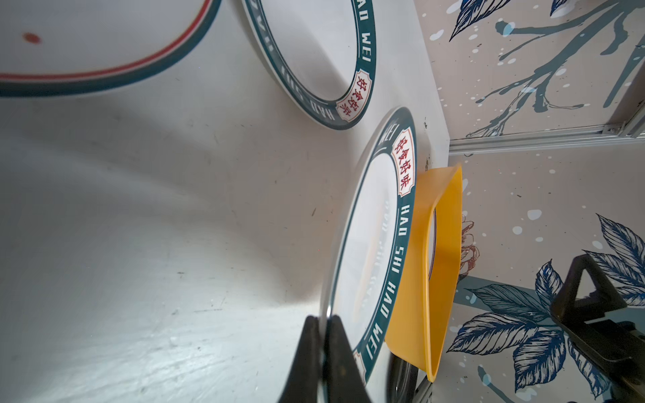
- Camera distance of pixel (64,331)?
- ~0.085 m
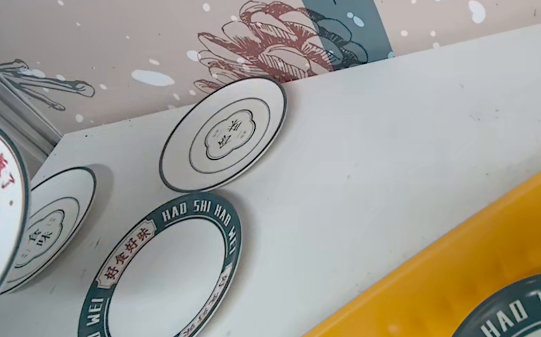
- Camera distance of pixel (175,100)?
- ~0.759 m
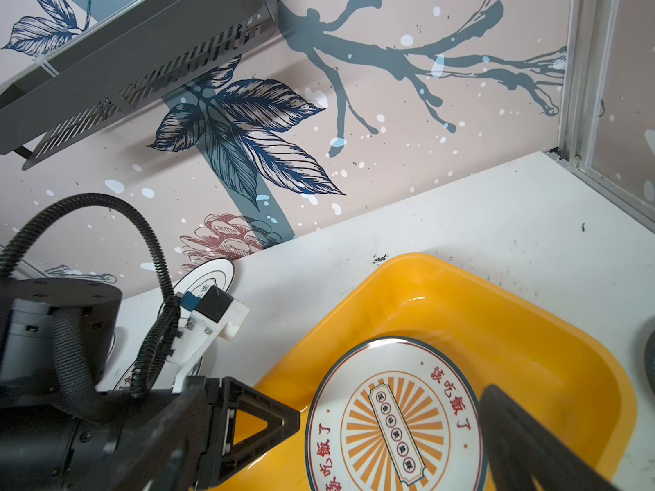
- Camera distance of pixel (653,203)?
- ~0.373 m
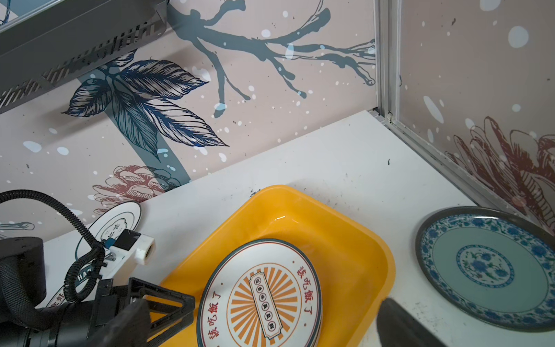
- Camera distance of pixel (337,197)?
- ~0.455 m
